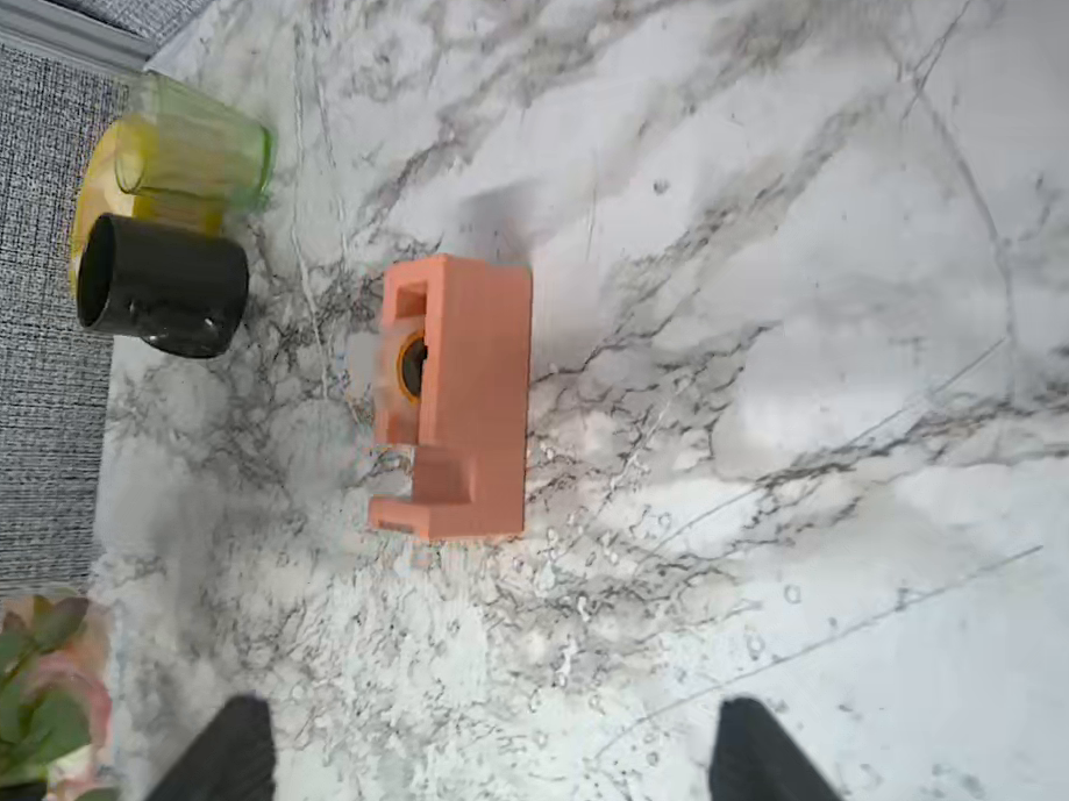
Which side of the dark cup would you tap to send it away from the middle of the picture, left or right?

right

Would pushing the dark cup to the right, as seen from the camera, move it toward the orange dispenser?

yes

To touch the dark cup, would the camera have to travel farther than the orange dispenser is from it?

yes

